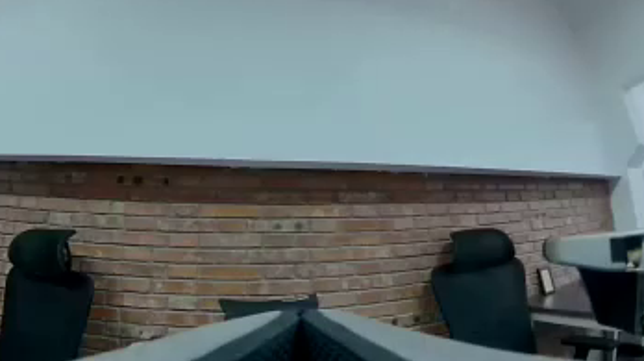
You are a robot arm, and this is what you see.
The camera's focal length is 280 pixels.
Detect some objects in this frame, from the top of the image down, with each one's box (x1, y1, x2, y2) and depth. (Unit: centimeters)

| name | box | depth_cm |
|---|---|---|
| black office chair | [431, 230, 537, 354] | 99.8 |
| black office chair | [218, 294, 318, 320] | 73.2 |

